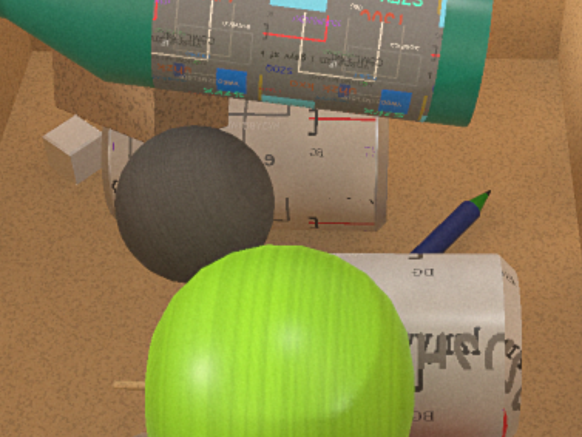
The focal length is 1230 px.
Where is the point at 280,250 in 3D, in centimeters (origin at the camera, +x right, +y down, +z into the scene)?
(-0.3, 0.9, 35.1)

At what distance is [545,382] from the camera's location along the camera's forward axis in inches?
19.67

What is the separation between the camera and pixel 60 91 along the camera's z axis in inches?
19.95

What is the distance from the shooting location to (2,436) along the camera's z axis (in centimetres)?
49.5

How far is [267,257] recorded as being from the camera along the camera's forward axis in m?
0.35

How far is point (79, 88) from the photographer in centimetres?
49.7

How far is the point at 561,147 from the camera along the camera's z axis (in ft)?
1.96

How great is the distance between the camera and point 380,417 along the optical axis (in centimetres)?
33.0

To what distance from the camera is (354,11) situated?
39.5 centimetres

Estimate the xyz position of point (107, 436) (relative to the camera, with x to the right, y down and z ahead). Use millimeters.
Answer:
(-73, 86, 492)
